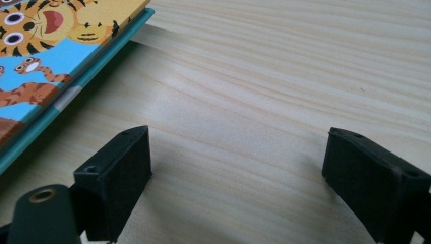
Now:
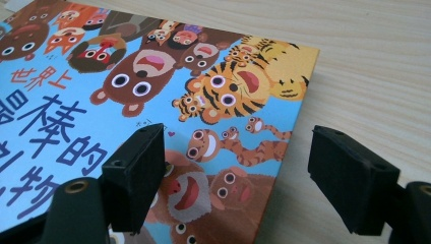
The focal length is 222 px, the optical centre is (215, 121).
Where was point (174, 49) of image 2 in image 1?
out of view
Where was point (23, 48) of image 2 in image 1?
out of view
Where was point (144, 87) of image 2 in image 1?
out of view
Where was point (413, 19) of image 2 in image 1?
out of view
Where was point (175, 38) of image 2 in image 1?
out of view
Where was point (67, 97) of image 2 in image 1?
out of view
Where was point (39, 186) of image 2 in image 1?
out of view
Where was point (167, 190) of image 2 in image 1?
out of view
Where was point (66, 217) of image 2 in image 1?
on the gripper
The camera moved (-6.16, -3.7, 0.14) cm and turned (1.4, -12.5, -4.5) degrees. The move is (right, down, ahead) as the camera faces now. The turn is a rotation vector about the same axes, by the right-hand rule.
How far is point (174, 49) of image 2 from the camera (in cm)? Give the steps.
Match in image 1: out of view, so can't triangulate
Depth by eye ≈ 15.2 cm
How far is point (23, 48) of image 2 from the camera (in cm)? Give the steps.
Match in image 1: out of view, so can't triangulate
Depth by eye ≈ 17.4 cm
